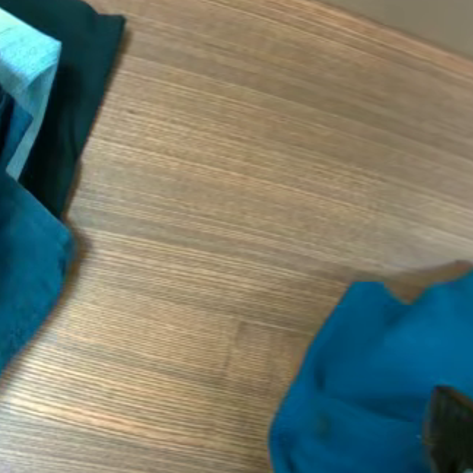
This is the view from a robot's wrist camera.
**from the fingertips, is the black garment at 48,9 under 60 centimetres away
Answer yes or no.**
yes

